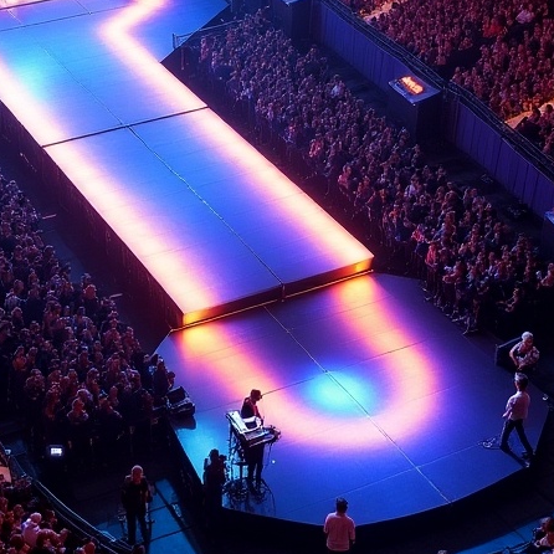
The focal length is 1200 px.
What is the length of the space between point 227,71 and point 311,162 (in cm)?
410

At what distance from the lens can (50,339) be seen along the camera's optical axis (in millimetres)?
17932

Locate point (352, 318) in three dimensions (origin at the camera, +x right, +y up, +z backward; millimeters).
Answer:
(1250, -685, -20560)

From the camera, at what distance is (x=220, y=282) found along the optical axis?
2075 centimetres

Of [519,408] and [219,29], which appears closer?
[519,408]

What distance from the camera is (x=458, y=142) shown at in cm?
2429

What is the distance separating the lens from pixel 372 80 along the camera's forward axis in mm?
26483

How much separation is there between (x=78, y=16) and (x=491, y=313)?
15.0 m

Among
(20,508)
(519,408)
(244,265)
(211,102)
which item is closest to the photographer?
(20,508)

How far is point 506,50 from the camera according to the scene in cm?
2430

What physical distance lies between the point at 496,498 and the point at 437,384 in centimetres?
235

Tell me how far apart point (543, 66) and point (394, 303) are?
241 inches

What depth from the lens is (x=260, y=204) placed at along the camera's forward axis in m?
23.0

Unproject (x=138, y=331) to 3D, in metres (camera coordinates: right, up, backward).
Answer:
(-2.33, -0.91, -20.23)

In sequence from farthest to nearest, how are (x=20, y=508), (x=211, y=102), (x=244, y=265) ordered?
(x=211, y=102), (x=244, y=265), (x=20, y=508)

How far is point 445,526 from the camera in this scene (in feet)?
55.4

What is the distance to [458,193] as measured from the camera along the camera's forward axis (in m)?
22.4

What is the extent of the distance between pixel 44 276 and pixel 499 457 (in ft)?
24.6

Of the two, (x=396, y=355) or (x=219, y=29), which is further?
(x=219, y=29)

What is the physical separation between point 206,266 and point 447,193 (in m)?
4.42

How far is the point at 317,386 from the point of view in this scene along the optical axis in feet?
62.5

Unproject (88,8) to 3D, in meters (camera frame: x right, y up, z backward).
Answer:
(-4.86, 6.96, -30.37)

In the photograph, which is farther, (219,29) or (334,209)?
(219,29)
